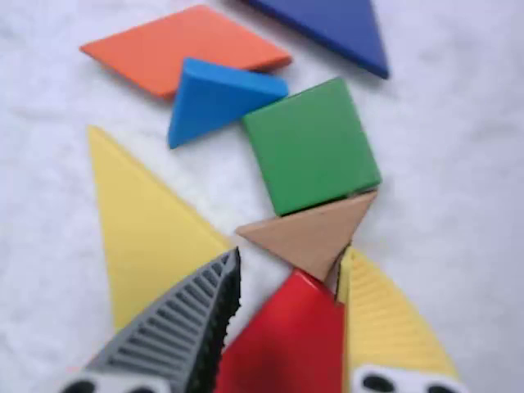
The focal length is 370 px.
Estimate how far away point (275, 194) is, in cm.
12.5
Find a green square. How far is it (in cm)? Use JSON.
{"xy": [311, 143], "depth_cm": 12.2}
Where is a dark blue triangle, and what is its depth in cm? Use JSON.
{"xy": [328, 20], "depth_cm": 11.7}
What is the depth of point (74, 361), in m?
0.155
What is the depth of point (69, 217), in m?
0.148
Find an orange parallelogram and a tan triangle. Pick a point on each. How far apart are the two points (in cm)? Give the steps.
Orange parallelogram: pixel (183, 49), depth ≈ 12.9 cm
Tan triangle: pixel (306, 237), depth ≈ 12.3 cm
Offset across the image ≈ 7.6 cm
Depth offset = 12.9 - 12.3 = 0.6 cm
Distance = √(offset across the image² + depth offset²) = √(7.6² + 0.6²) = 7.6 cm
